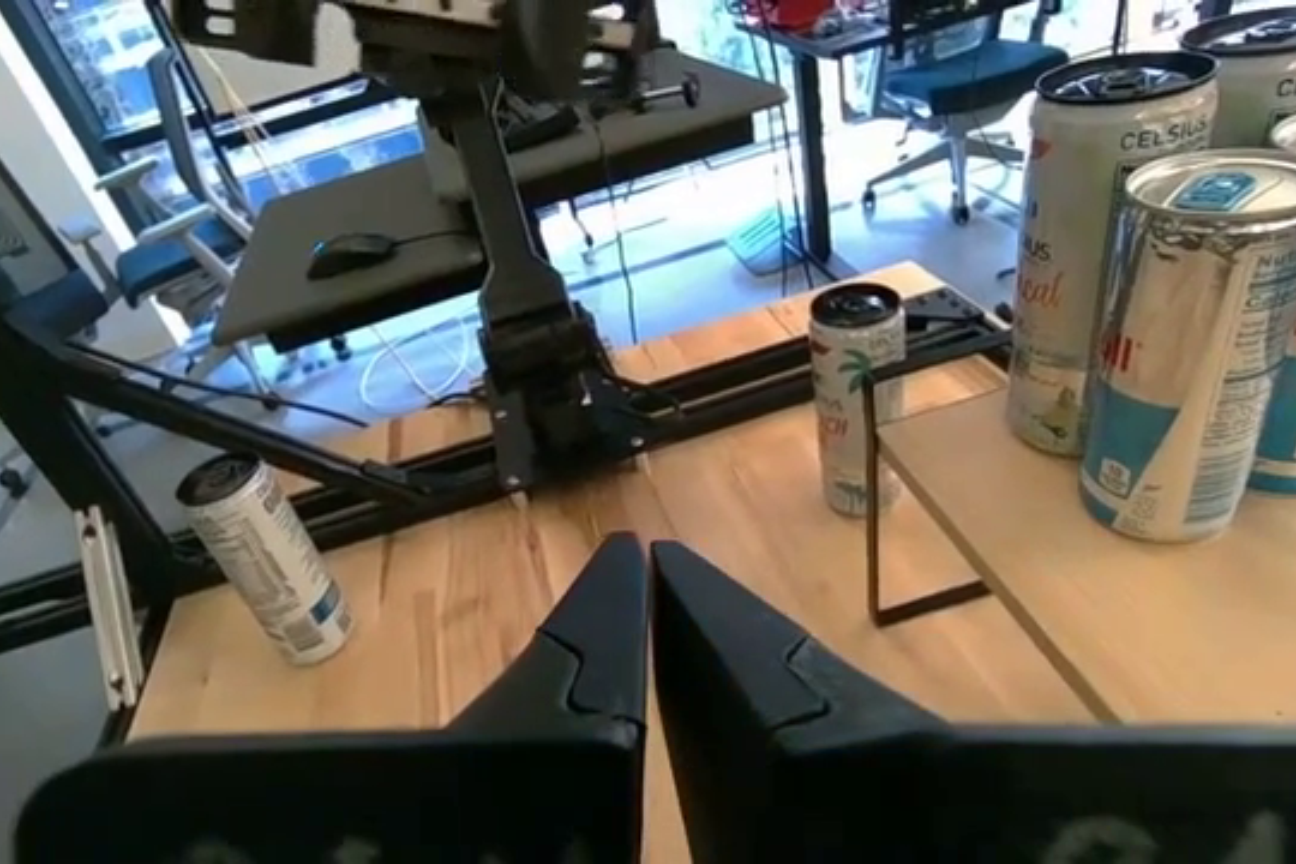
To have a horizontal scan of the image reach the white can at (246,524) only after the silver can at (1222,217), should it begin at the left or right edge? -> right
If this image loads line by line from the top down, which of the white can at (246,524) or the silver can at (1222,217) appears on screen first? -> the silver can
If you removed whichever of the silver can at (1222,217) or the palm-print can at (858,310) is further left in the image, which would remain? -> the silver can
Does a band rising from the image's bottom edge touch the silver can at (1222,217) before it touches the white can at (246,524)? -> no
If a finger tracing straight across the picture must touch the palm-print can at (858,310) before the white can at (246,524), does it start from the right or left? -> right
